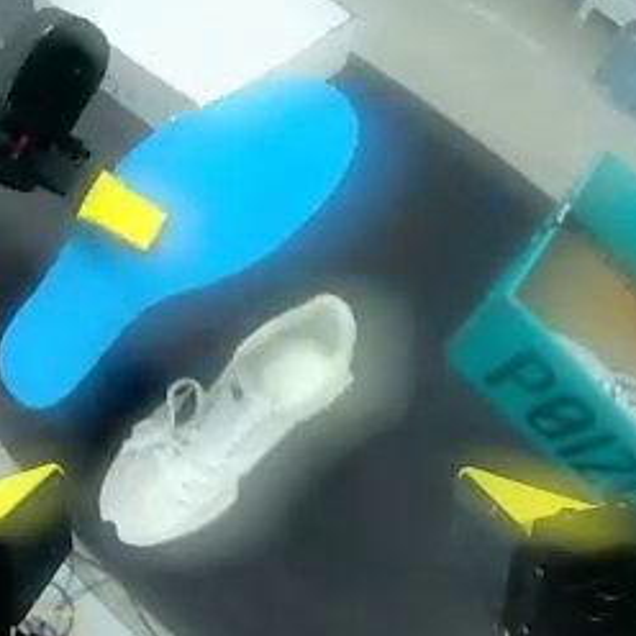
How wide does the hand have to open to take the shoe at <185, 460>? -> 9.2 centimetres.
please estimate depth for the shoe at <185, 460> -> 42.0 centimetres.
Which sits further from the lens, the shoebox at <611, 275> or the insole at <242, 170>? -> The shoebox.
